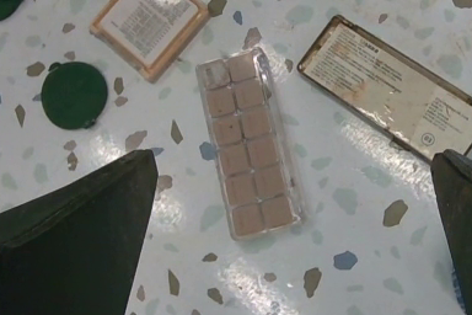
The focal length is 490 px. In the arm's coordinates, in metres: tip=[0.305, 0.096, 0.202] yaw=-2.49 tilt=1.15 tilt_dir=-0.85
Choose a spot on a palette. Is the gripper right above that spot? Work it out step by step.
Palette: at (259, 188)
Spot straight below the gripper: (334, 202)
Gap right in the picture: about -0.049 m
Gap up in the picture: about 0.008 m
Picture right, in the arm's axes = (cos(yaw), sin(yaw)) = (cos(-2.49), sin(-2.49)) = (-0.795, -0.606)
Picture up, in the arm's axes = (-sin(yaw), cos(yaw)) = (0.606, -0.795)
Move = gap right * picture right + gap up * picture up = -0.049 * (-0.795, -0.606) + 0.008 * (0.606, -0.795) = (0.044, 0.023) m
Goal = tip + move = (0.305, 0.096) + (0.044, 0.023) = (0.349, 0.119) m
Length of the move = sqrt(0.044^2 + 0.023^2) = 0.050 m
Lined up (within 0.02 m)? 0.050 >= 0.02, so no
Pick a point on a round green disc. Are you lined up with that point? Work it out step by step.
Round green disc: at (74, 92)
Spot straight below the gripper: (334, 202)
Gap right in the picture: about -0.198 m
Gap up in the picture: about 0.083 m
Picture right, in the arm's axes = (cos(yaw), sin(yaw)) = (cos(-2.49), sin(-2.49)) = (-0.795, -0.606)
Picture up, in the arm's axes = (-sin(yaw), cos(yaw)) = (0.606, -0.795)
Move = gap right * picture right + gap up * picture up = -0.198 * (-0.795, -0.606) + 0.083 * (0.606, -0.795) = (0.208, 0.054) m
Goal = tip + move = (0.305, 0.096) + (0.208, 0.054) = (0.513, 0.150) m
Length of the move = sqrt(0.208^2 + 0.054^2) = 0.215 m
Lined up (within 0.02 m)? 0.215 >= 0.02, so no
